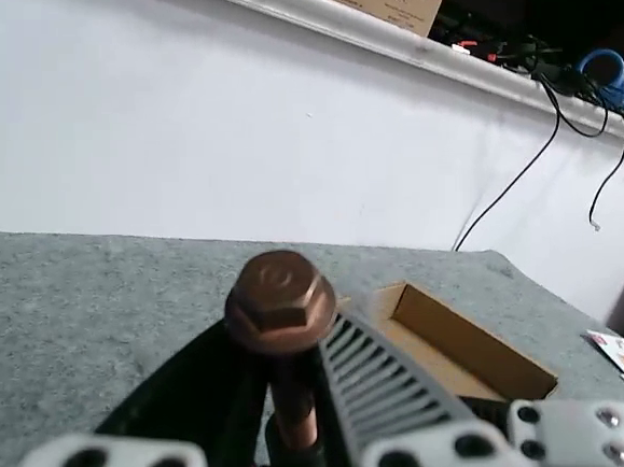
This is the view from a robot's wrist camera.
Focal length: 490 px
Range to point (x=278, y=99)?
49.6 centimeters
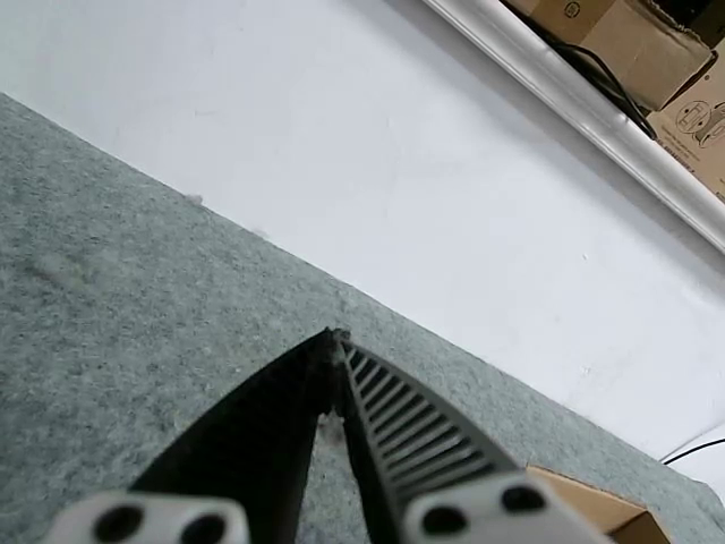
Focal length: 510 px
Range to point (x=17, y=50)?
37.0 centimeters
